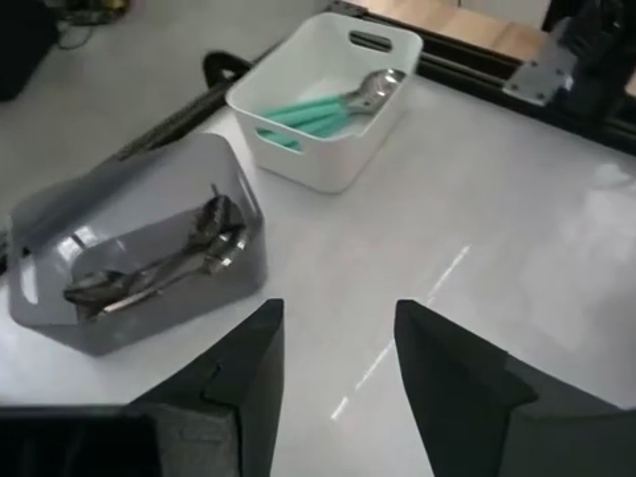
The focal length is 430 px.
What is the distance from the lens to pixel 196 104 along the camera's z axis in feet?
1.742

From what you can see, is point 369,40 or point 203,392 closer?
point 203,392

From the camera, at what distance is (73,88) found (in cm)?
208.1

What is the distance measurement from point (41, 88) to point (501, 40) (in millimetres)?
2278

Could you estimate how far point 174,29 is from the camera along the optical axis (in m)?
2.348

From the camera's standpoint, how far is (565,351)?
0.339 metres

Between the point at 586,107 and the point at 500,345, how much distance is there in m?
0.285

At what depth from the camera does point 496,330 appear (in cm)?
35.3

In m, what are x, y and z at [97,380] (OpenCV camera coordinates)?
(-0.184, 0.119, 0.349)

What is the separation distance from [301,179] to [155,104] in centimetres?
178.4

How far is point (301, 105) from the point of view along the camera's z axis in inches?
18.40

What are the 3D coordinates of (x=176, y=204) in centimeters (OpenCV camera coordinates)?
(-14.9, -3.6, 44.7)

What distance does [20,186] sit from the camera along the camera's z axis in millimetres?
1708

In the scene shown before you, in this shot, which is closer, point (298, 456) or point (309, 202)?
point (298, 456)

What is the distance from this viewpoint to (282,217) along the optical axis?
436 millimetres

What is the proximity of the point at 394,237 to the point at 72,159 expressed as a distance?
1798 mm

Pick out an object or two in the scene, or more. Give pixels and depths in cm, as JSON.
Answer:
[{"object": "grey bin", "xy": [47, 227], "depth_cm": 40.7}]

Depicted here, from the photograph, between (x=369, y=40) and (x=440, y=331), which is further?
(x=369, y=40)
